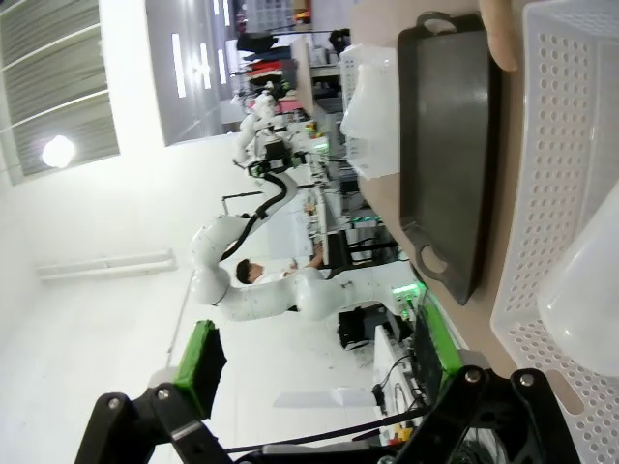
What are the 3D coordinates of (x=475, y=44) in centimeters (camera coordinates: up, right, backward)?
(24.3, 20.4, -35.3)

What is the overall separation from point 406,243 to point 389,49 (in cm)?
41.2

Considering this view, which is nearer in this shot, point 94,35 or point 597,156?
point 597,156

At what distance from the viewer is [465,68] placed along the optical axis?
392 mm

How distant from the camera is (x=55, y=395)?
253.6 centimetres

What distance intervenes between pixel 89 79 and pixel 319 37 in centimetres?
331.4

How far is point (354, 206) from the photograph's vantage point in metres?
3.11

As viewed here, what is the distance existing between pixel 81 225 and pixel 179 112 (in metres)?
2.00

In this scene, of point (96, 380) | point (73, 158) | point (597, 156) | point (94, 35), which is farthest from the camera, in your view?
point (73, 158)

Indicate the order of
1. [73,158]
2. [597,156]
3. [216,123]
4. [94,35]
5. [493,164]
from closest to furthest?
[597,156], [493,164], [94,35], [73,158], [216,123]

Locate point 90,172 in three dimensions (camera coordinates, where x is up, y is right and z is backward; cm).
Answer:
(86.0, -275.7, -372.7)

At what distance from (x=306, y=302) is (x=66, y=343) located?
364.0cm

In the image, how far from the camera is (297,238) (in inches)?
115.06

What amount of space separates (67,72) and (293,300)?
4.34 meters

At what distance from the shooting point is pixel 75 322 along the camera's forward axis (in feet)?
11.43

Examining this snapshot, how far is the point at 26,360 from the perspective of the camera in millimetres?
2850

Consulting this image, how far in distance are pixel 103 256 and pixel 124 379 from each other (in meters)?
2.03

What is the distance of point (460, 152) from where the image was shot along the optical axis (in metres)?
0.46

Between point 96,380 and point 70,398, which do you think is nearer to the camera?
point 70,398

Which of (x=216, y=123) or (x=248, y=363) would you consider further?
(x=216, y=123)

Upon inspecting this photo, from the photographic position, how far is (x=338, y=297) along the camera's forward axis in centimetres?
101.8

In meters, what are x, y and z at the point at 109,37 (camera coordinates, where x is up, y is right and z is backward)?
(2.399, -2.361, -3.131)

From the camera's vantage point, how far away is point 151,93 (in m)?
3.54
